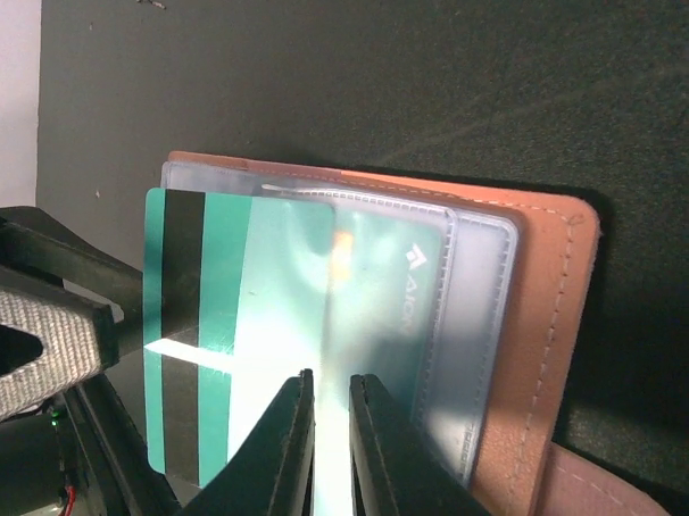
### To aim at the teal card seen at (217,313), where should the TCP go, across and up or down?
left by 3.1 centimetres and up by 0.3 centimetres

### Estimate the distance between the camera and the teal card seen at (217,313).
11.9 centimetres

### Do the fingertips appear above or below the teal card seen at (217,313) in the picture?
below

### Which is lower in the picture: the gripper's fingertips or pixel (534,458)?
pixel (534,458)

